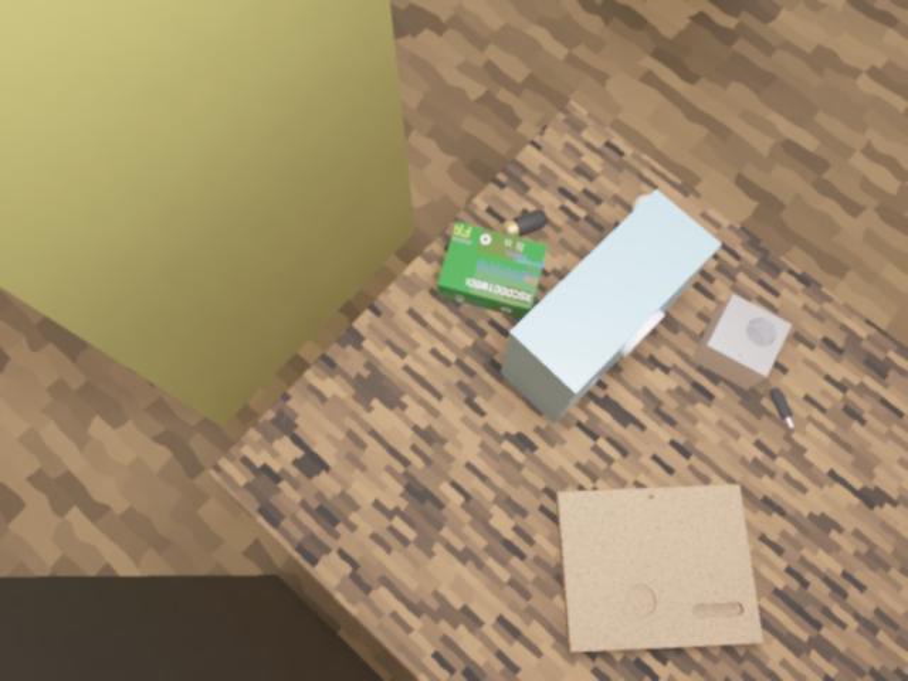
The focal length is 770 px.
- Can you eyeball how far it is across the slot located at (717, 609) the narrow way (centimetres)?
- ~1.2 cm
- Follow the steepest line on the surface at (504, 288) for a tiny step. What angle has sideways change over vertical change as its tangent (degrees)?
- ~90 deg
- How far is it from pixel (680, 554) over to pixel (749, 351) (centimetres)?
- ~20.7 cm
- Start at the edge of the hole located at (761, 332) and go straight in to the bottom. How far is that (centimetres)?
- ~3.0 cm
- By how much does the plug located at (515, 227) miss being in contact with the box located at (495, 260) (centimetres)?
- ~0.8 cm
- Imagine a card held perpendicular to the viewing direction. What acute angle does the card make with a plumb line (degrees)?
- ~73 deg
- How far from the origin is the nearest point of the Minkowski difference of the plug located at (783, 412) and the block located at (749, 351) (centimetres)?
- ~1.9 cm
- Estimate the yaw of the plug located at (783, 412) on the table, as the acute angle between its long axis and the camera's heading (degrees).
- ~19 deg
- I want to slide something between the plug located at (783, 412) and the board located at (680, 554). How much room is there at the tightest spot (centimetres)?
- ~8.3 cm
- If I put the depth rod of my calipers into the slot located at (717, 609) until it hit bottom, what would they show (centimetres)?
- ~0.9 cm
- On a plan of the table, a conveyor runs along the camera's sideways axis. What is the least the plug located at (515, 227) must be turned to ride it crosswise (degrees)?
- ~67 deg
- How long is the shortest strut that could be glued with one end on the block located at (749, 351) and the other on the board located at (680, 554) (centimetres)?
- ~10.1 cm
